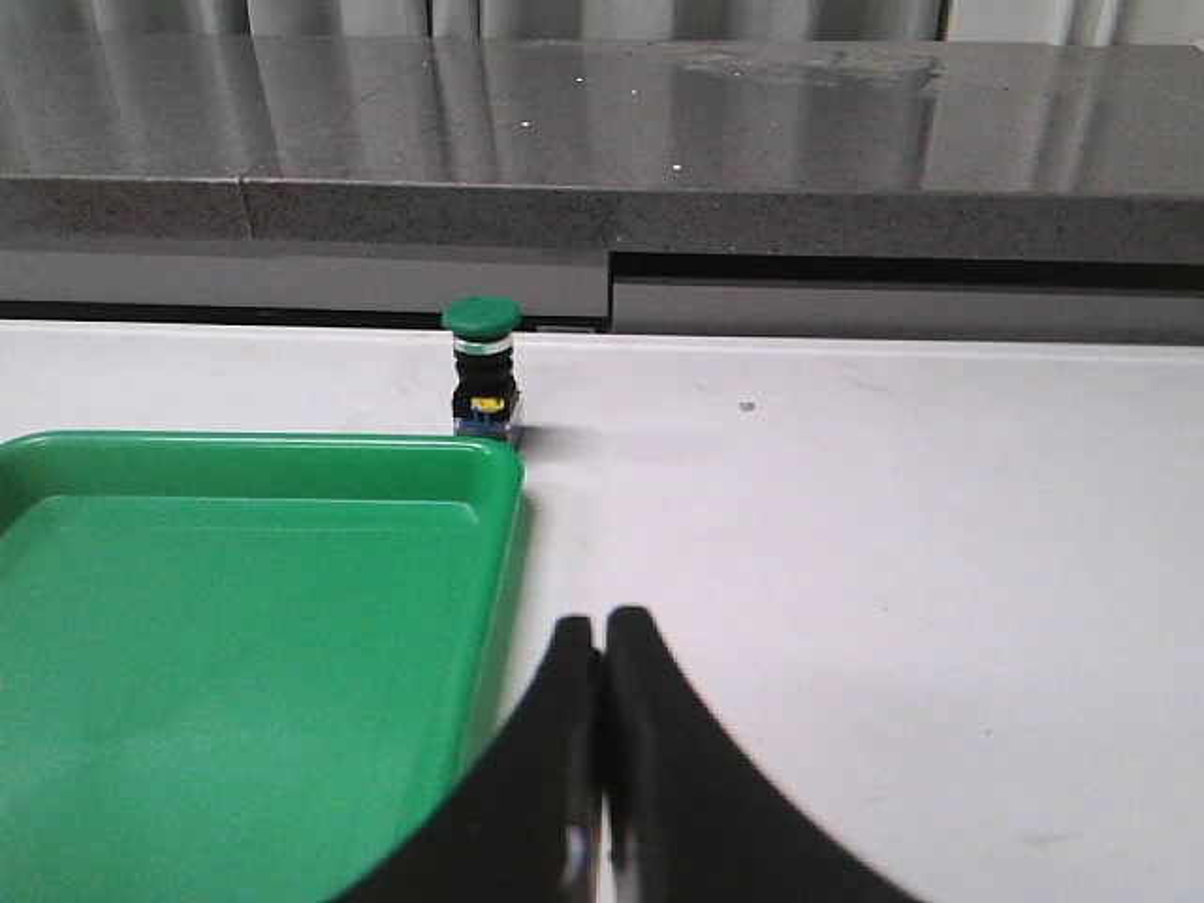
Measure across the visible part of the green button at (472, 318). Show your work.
Actual span ≈ 3.6 cm
Edges: (443, 318), (520, 318)
Span in the image = 520 − 443 = 77 px
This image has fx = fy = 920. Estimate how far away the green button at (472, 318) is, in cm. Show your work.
Distance = focal length × actual span / span in the image = 920 × 3.6 / 77 = 43.0 cm
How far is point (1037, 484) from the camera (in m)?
0.448
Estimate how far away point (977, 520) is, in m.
0.424
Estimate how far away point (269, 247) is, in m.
0.594
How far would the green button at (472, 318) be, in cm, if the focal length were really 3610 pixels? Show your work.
Distance = focal length × actual span / span in the image = 3610 × 3.6 / 77 = 168.8 cm
